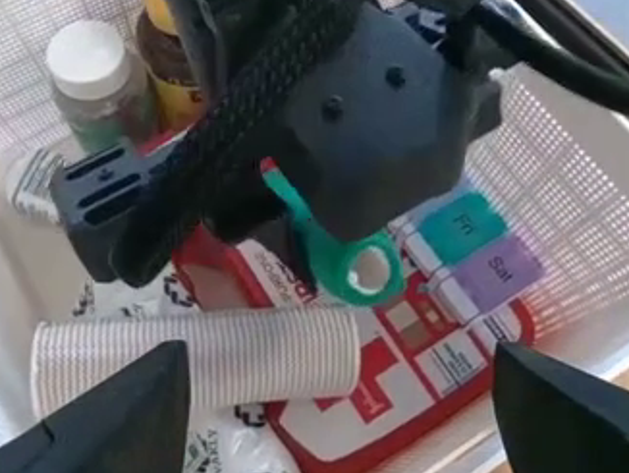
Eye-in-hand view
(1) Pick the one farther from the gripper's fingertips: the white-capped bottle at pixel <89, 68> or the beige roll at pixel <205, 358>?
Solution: The white-capped bottle.
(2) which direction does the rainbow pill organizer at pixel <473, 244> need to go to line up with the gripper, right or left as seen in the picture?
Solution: Left.
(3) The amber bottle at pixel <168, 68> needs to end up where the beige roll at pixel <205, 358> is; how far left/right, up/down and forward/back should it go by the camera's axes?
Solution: Right 36 mm; down 174 mm; back 86 mm.
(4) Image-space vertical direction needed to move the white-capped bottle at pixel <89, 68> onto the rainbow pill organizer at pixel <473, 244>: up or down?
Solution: Down.
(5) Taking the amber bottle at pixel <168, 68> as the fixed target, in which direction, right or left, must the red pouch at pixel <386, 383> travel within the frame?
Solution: Left.
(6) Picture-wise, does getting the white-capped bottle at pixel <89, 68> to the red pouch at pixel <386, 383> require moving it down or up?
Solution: Down.
